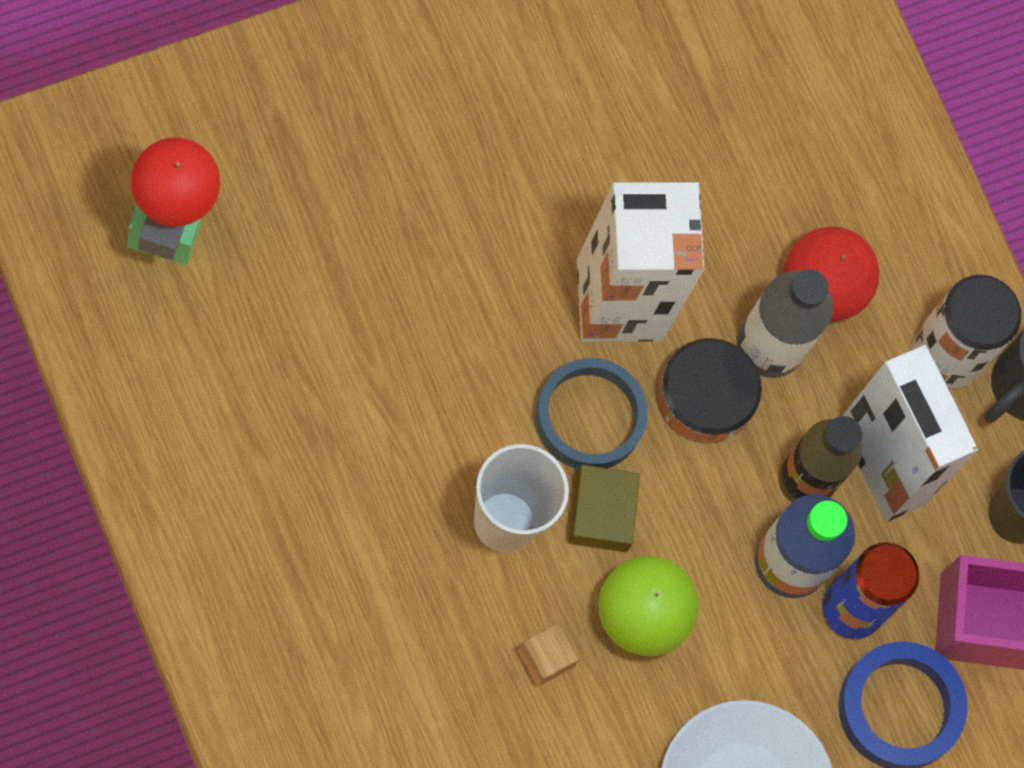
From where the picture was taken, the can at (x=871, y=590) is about 2.95 m away.
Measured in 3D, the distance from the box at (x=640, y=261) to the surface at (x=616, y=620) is 0.30 m.
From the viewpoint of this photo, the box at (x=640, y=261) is 2.94 m away.
